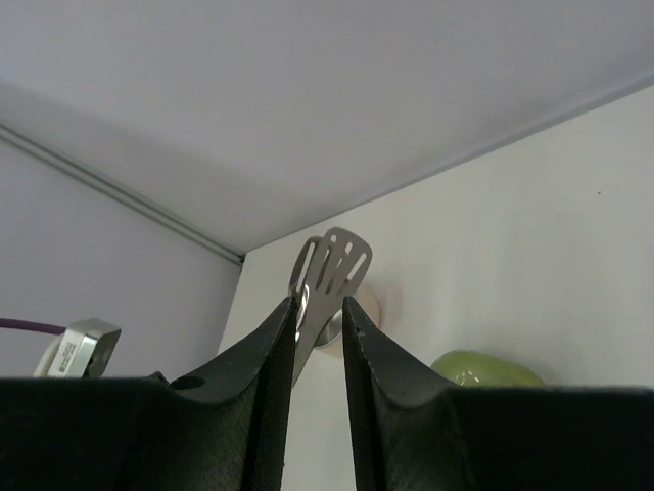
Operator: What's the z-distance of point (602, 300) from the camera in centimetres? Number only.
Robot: 39.2
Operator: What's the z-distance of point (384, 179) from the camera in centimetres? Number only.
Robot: 71.0
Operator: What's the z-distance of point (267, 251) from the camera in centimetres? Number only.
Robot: 94.0
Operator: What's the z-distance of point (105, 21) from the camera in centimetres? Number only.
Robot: 53.3
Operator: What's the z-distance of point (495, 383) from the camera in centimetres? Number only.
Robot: 41.9
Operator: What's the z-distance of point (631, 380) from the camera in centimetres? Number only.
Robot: 34.7
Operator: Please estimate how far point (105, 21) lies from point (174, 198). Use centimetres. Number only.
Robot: 39.5
